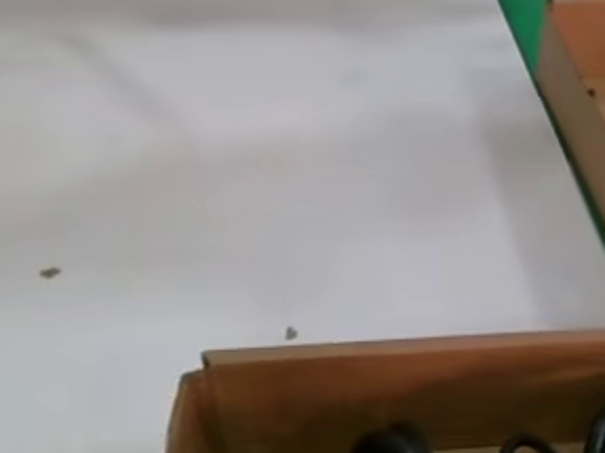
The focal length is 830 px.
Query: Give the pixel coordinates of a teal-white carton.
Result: Can't see any teal-white carton.
Query: Find the distance between point column 593, row 24 and the camera. Answer in centimetres.
Result: 50.7 centimetres.
Query: Range to point column 405, row 199? Answer in centimetres.
Result: 42.3 centimetres.
Query: Is there a carton in view? (yes/no)
Result: Yes.
